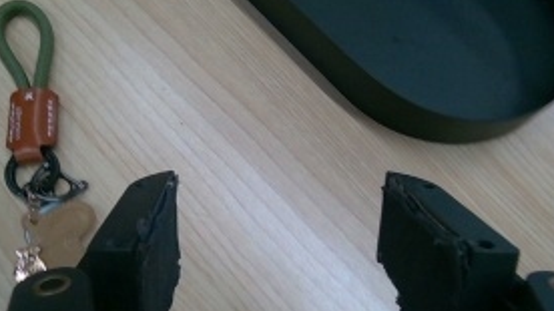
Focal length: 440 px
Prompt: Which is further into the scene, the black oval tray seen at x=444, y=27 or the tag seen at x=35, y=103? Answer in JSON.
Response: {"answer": "black oval tray"}

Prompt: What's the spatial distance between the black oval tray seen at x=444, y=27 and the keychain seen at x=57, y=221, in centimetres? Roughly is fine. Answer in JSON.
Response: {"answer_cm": 24}

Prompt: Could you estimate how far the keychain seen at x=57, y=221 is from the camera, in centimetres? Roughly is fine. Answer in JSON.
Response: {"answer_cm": 21}

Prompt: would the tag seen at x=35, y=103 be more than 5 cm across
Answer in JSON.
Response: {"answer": false}

